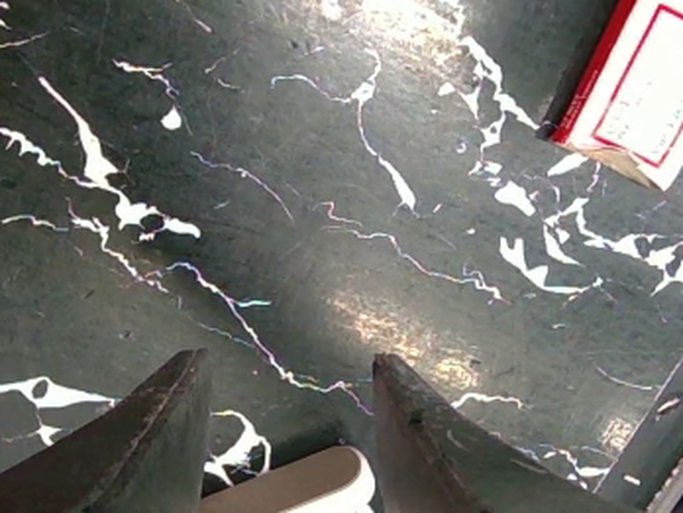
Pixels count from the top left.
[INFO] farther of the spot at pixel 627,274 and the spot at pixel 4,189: the spot at pixel 627,274
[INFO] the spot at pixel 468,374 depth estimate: 266 millimeters
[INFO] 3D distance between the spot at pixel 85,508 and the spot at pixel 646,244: 232 millimeters
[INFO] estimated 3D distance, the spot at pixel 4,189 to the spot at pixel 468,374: 162 millimeters
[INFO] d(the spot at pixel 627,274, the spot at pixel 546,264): 30 millimeters
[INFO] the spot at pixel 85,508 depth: 72 millimeters
